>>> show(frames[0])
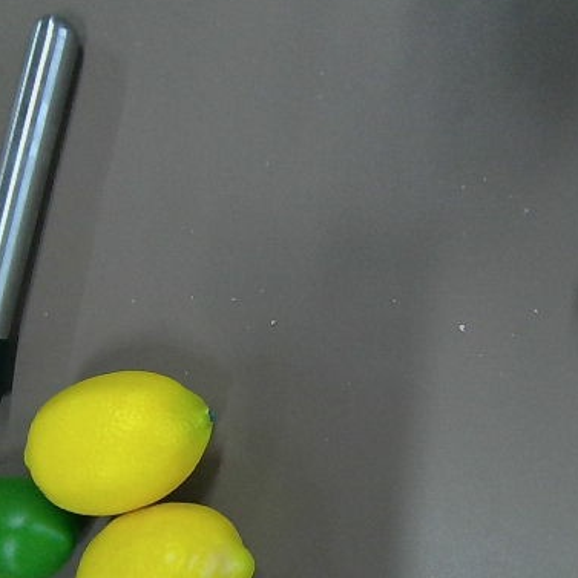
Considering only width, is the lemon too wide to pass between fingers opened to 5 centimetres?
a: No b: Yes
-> b
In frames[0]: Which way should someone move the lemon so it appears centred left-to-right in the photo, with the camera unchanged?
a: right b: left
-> a
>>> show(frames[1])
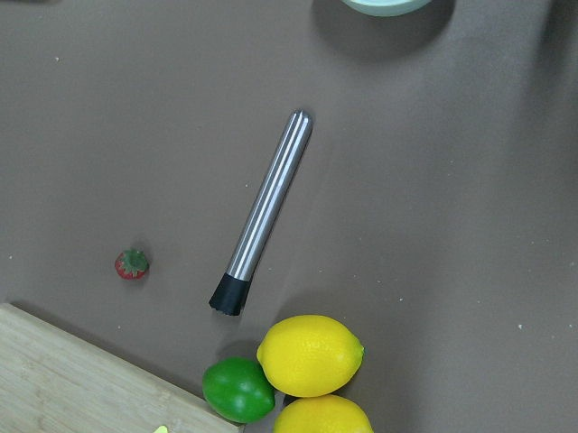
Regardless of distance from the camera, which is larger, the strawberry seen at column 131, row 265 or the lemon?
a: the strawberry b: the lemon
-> b
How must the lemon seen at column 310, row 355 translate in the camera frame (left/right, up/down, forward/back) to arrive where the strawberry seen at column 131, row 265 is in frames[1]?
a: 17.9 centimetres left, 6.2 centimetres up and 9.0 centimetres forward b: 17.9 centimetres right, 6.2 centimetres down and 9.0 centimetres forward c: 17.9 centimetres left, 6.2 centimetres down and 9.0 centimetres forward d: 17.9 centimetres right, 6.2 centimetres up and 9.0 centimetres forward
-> a
